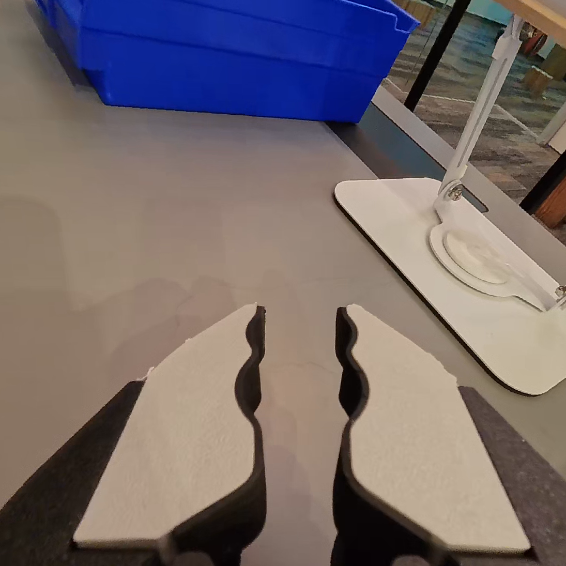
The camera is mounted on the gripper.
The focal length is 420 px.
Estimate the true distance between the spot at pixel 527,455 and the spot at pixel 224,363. Best guess: 6.6 cm.
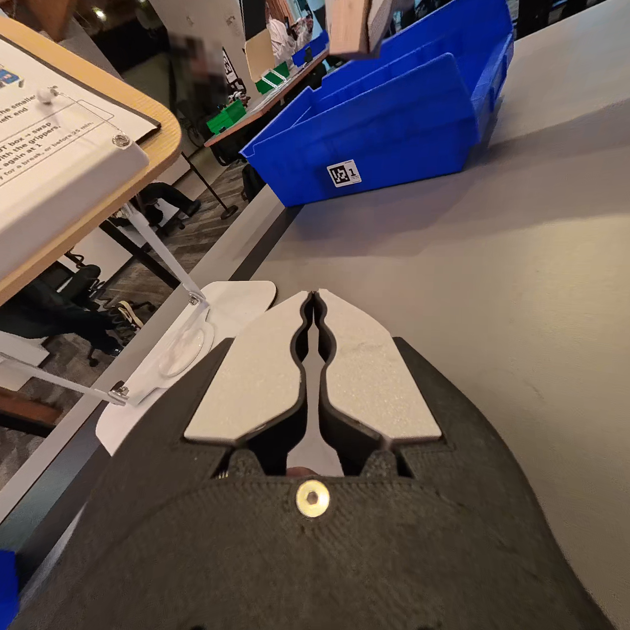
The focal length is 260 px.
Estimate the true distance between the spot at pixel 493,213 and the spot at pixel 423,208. Best guess: 6.7 cm.
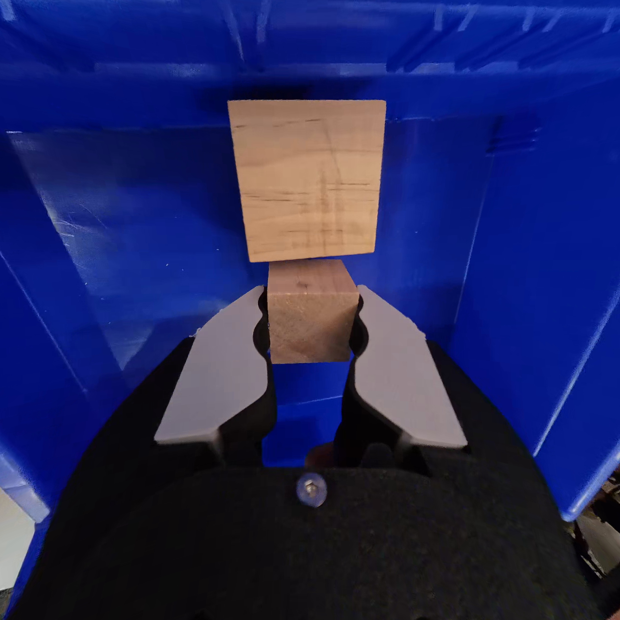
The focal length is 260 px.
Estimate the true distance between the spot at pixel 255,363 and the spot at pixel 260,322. Best guess: 2.2 cm.
